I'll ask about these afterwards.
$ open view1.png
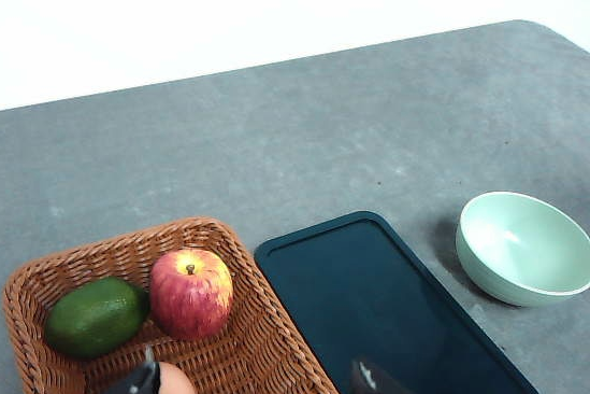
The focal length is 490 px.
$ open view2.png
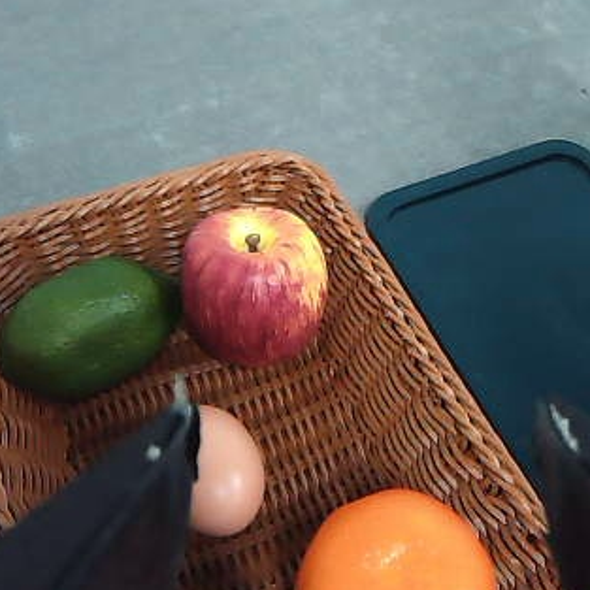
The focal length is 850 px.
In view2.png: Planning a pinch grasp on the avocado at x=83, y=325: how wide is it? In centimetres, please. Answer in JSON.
{"answer_cm": 5.7}

